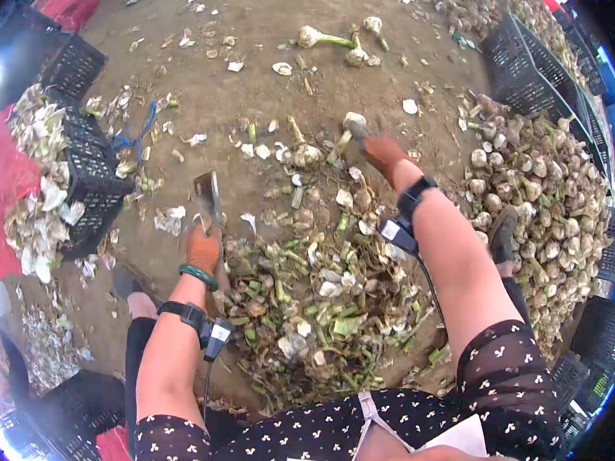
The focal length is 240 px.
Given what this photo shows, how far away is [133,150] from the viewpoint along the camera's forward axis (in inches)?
18.43

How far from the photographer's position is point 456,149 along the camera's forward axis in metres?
0.488

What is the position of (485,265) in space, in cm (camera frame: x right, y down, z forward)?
(20.5, 4.0, 21.2)

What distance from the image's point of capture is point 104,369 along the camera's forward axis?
1.586ft

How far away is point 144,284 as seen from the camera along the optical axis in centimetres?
49.7

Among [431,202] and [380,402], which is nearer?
[380,402]

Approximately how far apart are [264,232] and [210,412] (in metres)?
0.564

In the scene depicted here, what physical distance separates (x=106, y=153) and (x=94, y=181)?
167mm

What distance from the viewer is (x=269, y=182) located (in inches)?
18.41

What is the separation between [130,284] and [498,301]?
760mm

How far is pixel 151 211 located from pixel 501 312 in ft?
2.264

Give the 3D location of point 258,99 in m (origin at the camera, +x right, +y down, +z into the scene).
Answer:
(-0.106, -0.296, 0.465)

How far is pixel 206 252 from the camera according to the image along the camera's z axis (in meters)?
0.363

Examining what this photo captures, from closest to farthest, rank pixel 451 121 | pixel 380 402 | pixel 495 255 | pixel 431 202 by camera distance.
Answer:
pixel 380 402 < pixel 431 202 < pixel 495 255 < pixel 451 121

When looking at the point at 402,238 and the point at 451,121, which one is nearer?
the point at 402,238

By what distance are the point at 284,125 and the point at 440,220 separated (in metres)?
0.367

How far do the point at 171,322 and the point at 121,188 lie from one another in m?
0.406

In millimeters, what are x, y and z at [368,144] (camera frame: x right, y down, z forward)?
(99, -138, 353)

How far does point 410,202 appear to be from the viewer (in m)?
0.302

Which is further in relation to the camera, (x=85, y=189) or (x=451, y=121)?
(x=451, y=121)

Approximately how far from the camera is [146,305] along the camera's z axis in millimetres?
441

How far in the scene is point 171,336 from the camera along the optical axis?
24.2cm

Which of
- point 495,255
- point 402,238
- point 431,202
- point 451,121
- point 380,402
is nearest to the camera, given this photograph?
point 380,402
